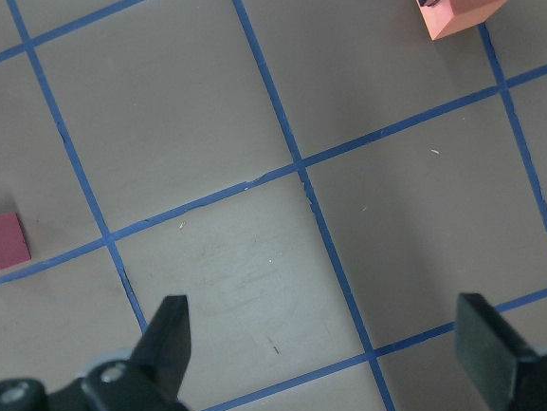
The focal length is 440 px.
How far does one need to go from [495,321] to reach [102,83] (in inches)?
19.58

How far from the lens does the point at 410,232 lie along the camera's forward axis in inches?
19.34

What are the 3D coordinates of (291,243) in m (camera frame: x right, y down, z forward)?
(0.021, 0.043, 0.500)

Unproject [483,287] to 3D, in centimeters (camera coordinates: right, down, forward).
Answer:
(23.6, 9.1, 48.8)

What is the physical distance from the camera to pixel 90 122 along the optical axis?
0.51m

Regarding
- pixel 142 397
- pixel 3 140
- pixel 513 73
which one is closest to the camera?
pixel 142 397

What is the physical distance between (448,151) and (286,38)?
0.22 meters

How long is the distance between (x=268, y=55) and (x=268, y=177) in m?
0.14

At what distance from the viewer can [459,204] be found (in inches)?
19.19

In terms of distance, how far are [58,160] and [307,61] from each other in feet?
1.01

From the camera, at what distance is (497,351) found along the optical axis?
0.11m

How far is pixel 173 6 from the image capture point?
498 millimetres

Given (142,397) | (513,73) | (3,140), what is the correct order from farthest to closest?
(3,140)
(513,73)
(142,397)

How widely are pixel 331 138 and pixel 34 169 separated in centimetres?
34.5

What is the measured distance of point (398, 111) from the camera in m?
0.49

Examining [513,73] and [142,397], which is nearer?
[142,397]

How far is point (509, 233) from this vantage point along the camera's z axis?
0.48m

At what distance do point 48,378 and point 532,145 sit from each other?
615 mm

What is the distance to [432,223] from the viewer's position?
490 millimetres

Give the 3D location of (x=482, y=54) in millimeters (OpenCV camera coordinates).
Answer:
(233, -169, 482)

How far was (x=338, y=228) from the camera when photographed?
49.6 centimetres

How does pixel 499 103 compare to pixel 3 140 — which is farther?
pixel 3 140
